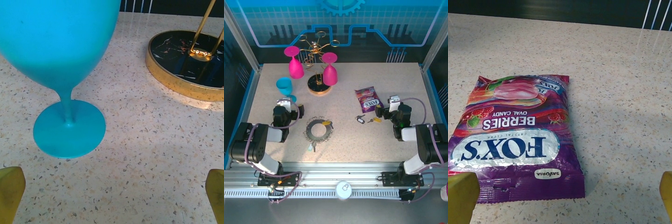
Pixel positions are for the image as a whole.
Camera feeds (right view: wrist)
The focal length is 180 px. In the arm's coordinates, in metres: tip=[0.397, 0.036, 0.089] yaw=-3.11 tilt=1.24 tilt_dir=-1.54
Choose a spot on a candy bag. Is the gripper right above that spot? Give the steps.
Candy bag: at (509, 140)
Where the gripper would land: (568, 222)
Offset right in the picture ~ -0.054 m
Offset up in the picture ~ 0.062 m
Picture right, in the arm's axes = (cos(yaw), sin(yaw)) = (cos(-3.11), sin(-3.11)) = (-1.000, -0.032)
Picture up, in the arm's axes = (-sin(yaw), cos(yaw)) = (0.032, -1.000)
Move = offset right * picture right + offset up * picture up = -0.054 * (-1.000, -0.032) + 0.062 * (0.032, -1.000) = (0.056, -0.060) m
Goal = tip + move = (0.397, 0.036) + (0.056, -0.060) = (0.453, -0.024) m
Distance to move = sqrt(0.056**2 + (-0.060)**2) = 0.082 m
Lined up (within 0.02 m)? 0.082 >= 0.02, so no
